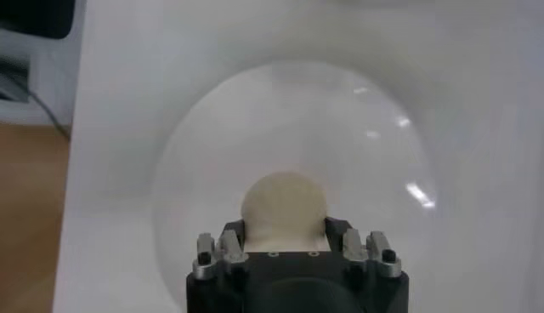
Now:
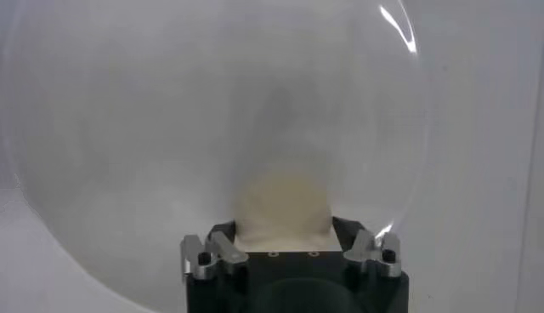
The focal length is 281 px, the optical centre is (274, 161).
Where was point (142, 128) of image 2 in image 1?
[224, 213]
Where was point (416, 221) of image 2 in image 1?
[423, 297]
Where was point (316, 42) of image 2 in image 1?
[351, 157]
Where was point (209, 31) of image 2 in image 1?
[276, 149]
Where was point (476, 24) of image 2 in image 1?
[480, 141]
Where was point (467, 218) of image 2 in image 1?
[471, 299]
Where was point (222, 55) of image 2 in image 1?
[283, 165]
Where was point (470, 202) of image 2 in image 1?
[473, 286]
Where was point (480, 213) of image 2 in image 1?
[483, 297]
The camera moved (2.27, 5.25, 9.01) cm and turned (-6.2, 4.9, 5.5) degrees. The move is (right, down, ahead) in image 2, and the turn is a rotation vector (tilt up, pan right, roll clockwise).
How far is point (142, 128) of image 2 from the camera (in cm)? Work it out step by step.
Same point in image 1: (224, 213)
Lens distortion: small
Without the rotation = (224, 213) rotated by (6.2, -4.9, -5.5) degrees = (204, 188)
Disparity in x = 204 - 142 = 62 px
Pixels from centre = 204 - 274 = -70 px
Depth = (focal length · move right - pixels from centre · move ahead) / disparity = (281 · 2.27 - (-70) · 9.01) / 62 = (637.87 - (-630.7)) / 62 = 1268.57 / 62 = 20.5 cm
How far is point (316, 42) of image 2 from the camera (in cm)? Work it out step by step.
Same point in image 1: (351, 157)
Lens distortion: small
Without the rotation = (351, 157) rotated by (6.2, -4.9, -5.5) degrees = (324, 121)
Disparity in y = 121 - 42 = 79 px
Pixels from centre = 121 - 161 = -40 px
Depth = (focal length · move down - pixels from centre · move ahead) / disparity = (281 · 5.25 - (-40) · 9.01) / 79 = (1475.25 - (-360.4)) / 79 = 1835.65 / 79 = 23.2 cm
